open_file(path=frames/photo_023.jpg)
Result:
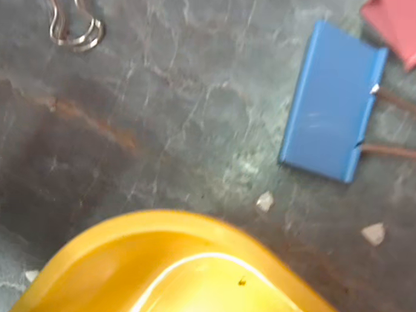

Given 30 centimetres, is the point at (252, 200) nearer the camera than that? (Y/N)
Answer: Y
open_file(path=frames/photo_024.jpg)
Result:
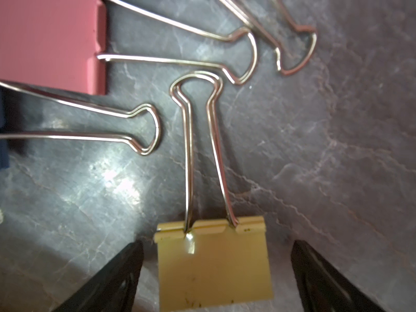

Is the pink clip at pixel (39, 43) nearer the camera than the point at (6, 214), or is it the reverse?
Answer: the pink clip at pixel (39, 43)
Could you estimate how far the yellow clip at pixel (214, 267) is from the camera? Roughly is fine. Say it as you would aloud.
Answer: eight centimetres
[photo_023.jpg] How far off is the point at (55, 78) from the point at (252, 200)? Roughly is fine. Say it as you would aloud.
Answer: eleven centimetres
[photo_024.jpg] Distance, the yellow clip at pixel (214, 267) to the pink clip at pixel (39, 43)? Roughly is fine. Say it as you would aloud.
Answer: eleven centimetres
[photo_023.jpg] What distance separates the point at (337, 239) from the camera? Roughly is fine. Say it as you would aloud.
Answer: seventeen centimetres
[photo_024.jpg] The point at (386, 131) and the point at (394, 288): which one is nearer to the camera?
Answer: the point at (386, 131)
